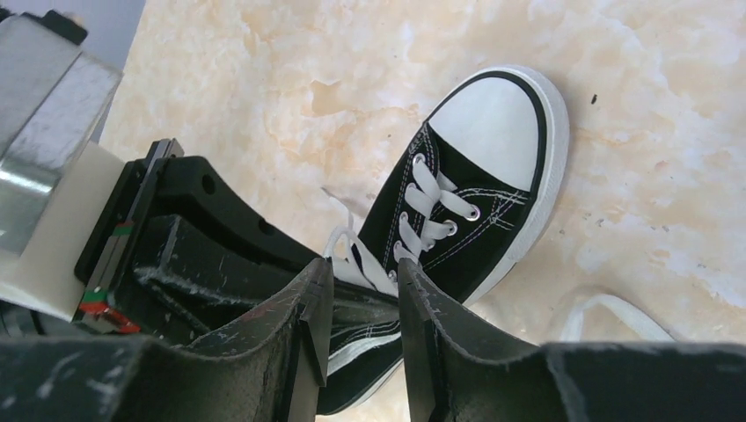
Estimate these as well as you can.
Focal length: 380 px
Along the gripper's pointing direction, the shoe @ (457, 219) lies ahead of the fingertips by 54 mm.
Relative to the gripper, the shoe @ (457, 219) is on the right.
